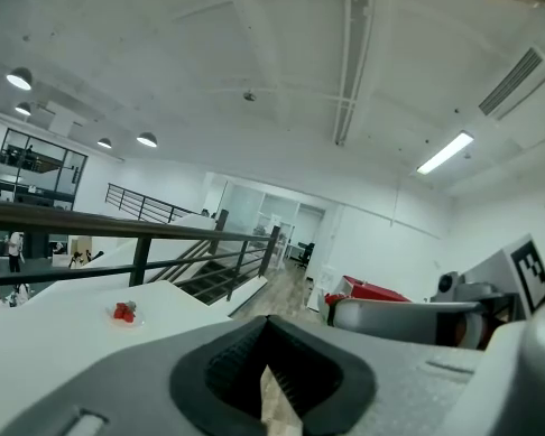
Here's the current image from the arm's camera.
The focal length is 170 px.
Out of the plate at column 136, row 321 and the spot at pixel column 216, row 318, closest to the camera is the plate at column 136, row 321.
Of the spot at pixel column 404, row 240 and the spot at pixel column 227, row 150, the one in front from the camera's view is the spot at pixel column 404, row 240.
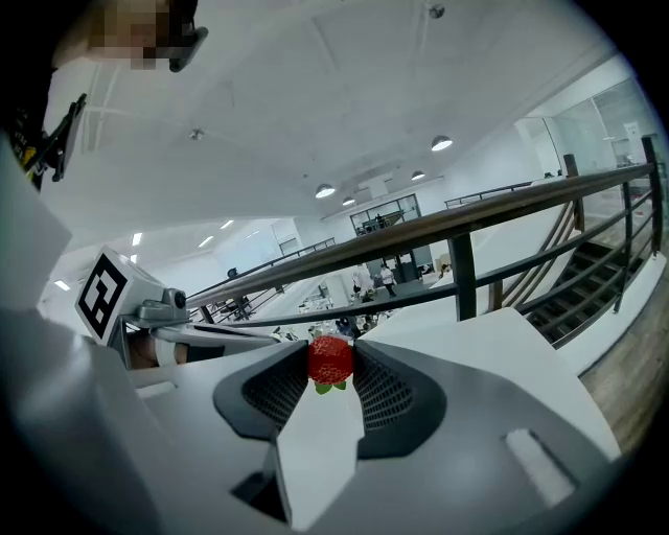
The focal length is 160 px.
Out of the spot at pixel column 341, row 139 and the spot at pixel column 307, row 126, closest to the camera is the spot at pixel column 307, row 126.
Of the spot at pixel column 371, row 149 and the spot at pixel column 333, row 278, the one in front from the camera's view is the spot at pixel column 371, row 149.
